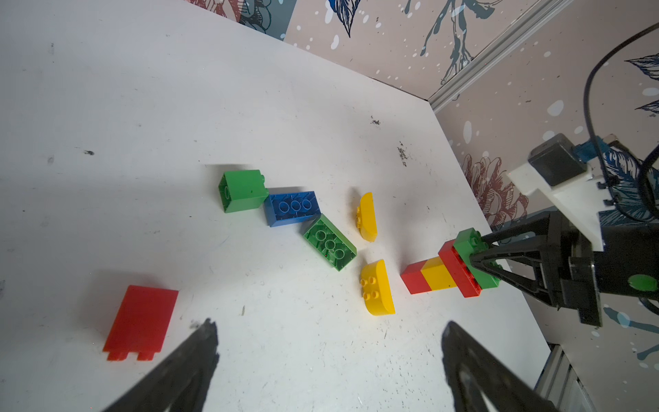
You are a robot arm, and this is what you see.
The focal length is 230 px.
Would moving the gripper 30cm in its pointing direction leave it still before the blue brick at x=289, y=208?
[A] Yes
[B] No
[B] No
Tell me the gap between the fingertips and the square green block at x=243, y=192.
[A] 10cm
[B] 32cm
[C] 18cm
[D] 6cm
[C] 18cm
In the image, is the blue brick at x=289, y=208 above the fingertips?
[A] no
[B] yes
[B] yes
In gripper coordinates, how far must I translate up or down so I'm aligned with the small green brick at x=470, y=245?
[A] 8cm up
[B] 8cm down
[B] 8cm down
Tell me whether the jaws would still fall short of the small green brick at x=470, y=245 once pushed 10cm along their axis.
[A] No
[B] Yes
[B] Yes
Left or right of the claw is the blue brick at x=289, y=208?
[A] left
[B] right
[A] left
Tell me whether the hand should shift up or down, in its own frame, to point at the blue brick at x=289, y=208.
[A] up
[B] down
[B] down
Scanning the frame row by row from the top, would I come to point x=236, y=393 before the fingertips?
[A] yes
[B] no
[B] no
